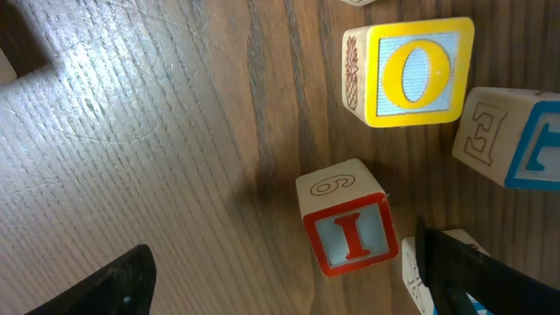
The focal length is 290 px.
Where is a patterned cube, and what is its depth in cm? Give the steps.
Location: (506, 144)
Endpoints: (505, 185), (510, 89)
Size in pixels = √((510 − 505)² + (185 − 89)²) = 96 px
Real size ≈ 3.3 cm
Depth = focal length × real size / size in pixels = 290 × 3.3 / 96 = 10.0 cm
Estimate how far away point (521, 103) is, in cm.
9.0
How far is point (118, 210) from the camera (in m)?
0.13
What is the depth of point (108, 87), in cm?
11.1
